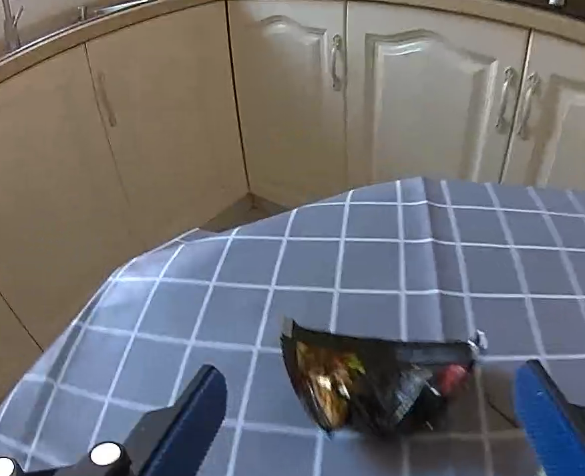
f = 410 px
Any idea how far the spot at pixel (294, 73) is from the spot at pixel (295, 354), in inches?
About 39.0 in
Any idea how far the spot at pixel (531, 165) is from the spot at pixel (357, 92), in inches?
About 17.1 in
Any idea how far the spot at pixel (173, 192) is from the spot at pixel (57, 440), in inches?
About 42.2 in
